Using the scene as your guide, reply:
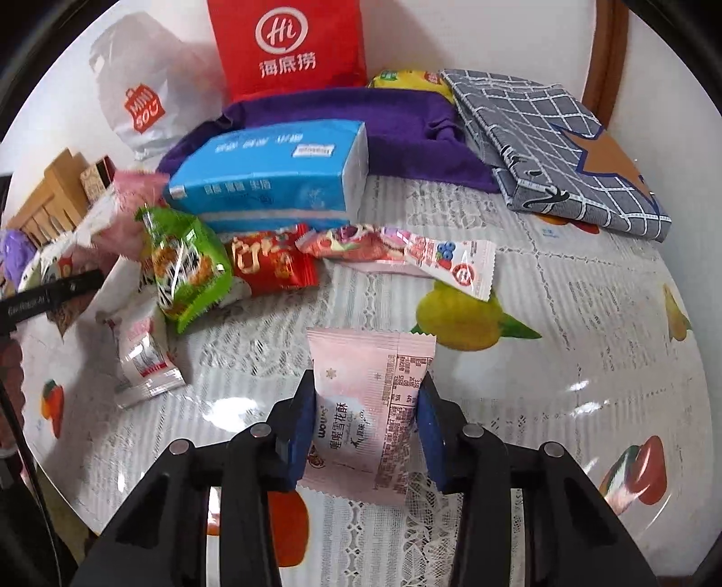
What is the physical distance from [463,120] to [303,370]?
367 millimetres

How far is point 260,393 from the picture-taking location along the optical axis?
0.436 ft

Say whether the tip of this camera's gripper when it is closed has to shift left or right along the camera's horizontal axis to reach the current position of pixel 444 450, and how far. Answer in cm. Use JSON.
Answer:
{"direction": "right", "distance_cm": 2.1}

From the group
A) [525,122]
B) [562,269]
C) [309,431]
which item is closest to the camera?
[309,431]

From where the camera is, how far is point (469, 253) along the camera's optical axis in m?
0.158

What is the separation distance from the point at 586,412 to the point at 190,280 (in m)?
0.236

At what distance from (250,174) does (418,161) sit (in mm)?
141

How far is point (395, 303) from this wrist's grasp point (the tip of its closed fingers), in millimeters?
53

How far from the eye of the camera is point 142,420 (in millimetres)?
123

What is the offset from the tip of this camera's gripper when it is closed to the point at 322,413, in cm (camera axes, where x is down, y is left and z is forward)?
(0.4, 1.8, -2.9)

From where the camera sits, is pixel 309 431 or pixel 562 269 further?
pixel 562 269

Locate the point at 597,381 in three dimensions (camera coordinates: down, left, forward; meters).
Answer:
(0.046, -0.143, 0.124)

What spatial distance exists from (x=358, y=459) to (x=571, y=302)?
0.555 feet

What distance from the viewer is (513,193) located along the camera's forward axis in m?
0.201

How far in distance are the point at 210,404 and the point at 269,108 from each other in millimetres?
436

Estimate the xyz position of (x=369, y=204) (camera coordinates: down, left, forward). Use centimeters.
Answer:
(-8.2, -0.2, 21.2)

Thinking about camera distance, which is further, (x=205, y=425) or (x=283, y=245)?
(x=283, y=245)

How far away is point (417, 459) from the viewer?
11.5 cm

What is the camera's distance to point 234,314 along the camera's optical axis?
16.2cm

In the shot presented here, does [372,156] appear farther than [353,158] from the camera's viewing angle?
Yes

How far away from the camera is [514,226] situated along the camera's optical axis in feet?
0.639

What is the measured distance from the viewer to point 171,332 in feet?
0.502

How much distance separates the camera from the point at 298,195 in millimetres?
164

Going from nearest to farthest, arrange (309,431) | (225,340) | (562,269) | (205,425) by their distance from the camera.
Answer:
(309,431) < (205,425) < (225,340) < (562,269)

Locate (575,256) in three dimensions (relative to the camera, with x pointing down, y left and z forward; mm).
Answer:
(-41, -171, 178)

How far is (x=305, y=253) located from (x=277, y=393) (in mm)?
85

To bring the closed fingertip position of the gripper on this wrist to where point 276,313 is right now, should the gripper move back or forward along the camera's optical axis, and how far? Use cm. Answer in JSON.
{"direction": "forward", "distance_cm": 3.2}
